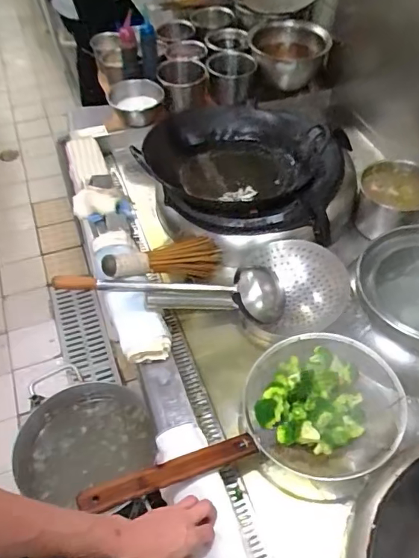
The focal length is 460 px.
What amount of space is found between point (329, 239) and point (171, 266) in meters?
0.409

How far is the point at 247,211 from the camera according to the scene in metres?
1.131

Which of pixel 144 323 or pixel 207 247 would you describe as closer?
pixel 144 323

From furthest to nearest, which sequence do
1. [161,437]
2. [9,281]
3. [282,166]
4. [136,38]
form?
[9,281] → [136,38] → [282,166] → [161,437]

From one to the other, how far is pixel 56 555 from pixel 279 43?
5.216 ft

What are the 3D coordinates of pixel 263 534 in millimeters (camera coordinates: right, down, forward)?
(97, 458, 786)

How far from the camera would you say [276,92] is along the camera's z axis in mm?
1583

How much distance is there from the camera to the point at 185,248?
113.5cm

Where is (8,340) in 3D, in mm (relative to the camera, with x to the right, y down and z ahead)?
(-822, 254, 1876)

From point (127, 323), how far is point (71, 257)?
1.412 metres

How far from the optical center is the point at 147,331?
92.7cm

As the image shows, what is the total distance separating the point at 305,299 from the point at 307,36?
0.964 metres

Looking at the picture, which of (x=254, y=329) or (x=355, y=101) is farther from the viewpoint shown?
(x=355, y=101)

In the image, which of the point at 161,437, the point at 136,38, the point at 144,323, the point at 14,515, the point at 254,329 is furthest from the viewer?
the point at 136,38

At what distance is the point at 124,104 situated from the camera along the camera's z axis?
1.528 metres

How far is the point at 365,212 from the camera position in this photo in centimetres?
120.2

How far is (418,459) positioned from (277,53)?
1.338 meters

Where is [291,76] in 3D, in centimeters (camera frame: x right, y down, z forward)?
(25.9, -63.4, 152.8)

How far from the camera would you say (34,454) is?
993 mm

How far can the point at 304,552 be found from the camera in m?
0.769

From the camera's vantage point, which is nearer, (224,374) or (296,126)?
(224,374)

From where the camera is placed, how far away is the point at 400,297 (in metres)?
1.018

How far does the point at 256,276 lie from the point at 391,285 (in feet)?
0.960
